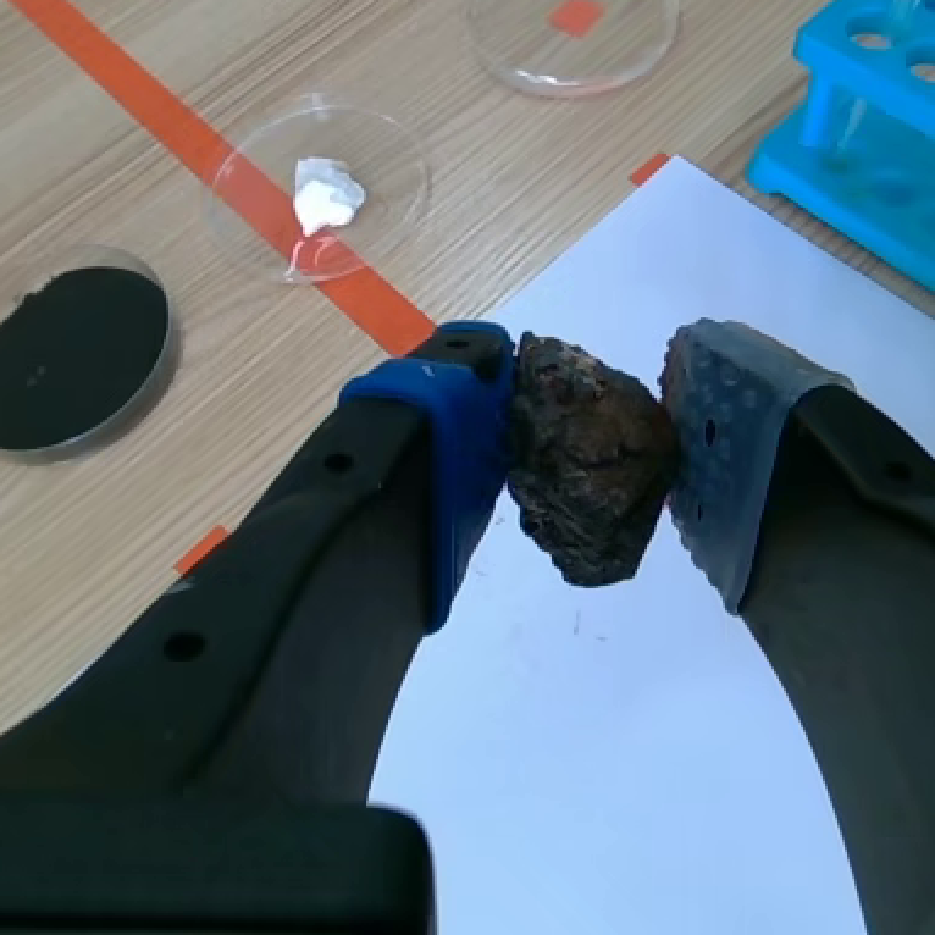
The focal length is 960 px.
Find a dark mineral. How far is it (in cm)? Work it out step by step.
Location: (596, 452)
Edge pixels: (586, 585), (599, 363)
Size in pixels = sqrt((599 - 586)^2 + (585 - 363)^2) = 222 px
Actual size: about 3.5 cm
Distance from the camera = focal length * actual size / size in pixels = 960 * 3.5 / 222 = 15.1 cm
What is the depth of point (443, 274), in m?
0.361
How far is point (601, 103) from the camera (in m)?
0.395
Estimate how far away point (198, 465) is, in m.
0.331
